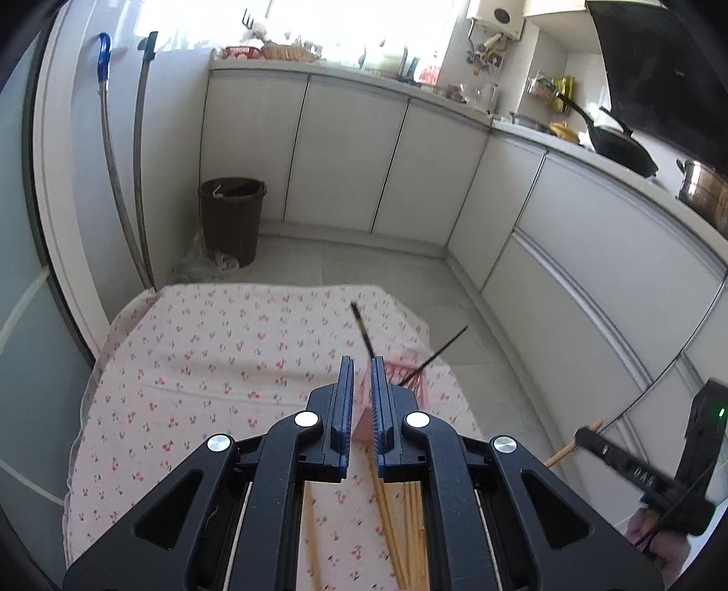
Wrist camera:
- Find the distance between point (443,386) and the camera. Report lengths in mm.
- about 464 mm
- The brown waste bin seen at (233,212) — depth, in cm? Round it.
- about 83 cm
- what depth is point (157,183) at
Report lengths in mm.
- about 632 mm
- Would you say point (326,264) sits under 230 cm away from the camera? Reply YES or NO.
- YES
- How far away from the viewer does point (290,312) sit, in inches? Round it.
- about 20 in
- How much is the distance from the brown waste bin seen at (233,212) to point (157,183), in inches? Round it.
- about 11 in
